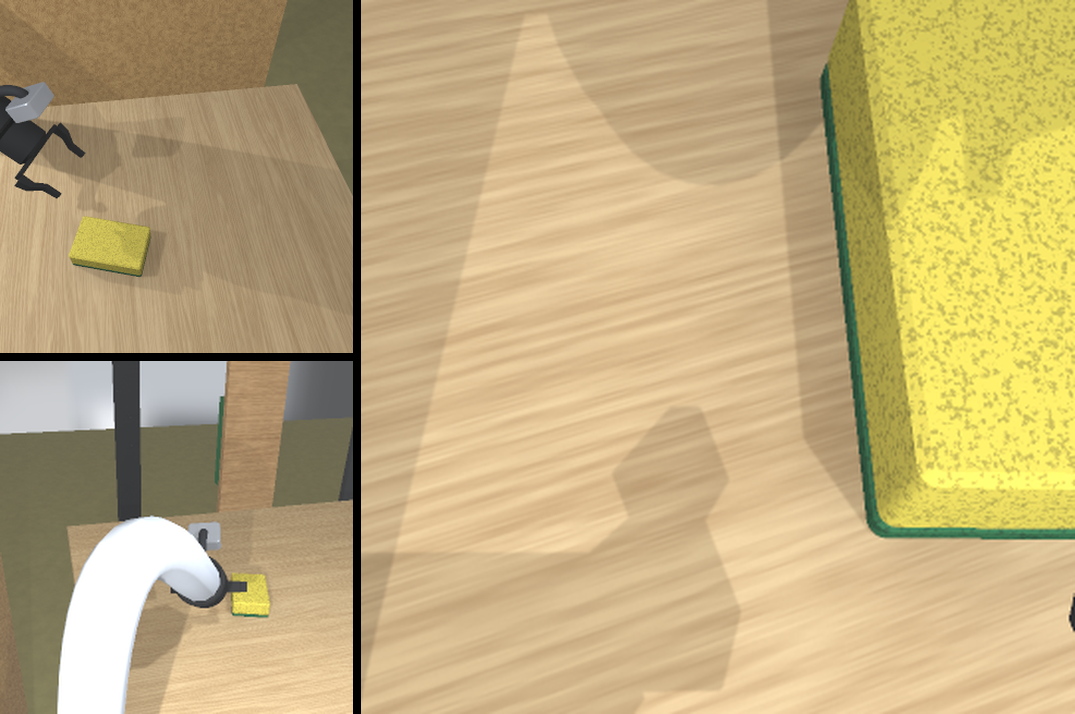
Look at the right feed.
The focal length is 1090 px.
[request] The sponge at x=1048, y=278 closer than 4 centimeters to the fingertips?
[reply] No.
